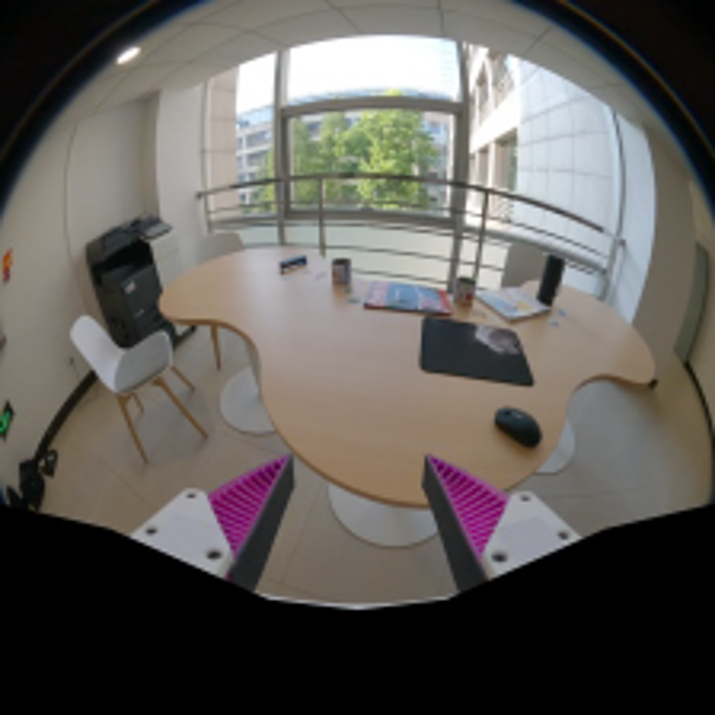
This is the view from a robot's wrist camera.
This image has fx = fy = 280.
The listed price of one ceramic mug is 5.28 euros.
1. Is the black mouse located at <518, 422> more remote from the camera than the dark mouse mat located at <474, 346>?
No.
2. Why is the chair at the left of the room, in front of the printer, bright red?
That chair is not red; its seat is white.
3. Now determine: point <173, 295> or the cup located at <461, 292>, which is farther from the camera?
Point <173, 295>.
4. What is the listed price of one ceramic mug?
The listed price of one ceramic mug is 5.28 euros.
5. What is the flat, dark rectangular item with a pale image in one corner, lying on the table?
It appears to be a mouse pad.
6. Depth check: which is nearer the camera, the light wooden table located at <336, 368> or the black printer located at <129, 279>?
The light wooden table.
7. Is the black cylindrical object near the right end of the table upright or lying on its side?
Standing upright
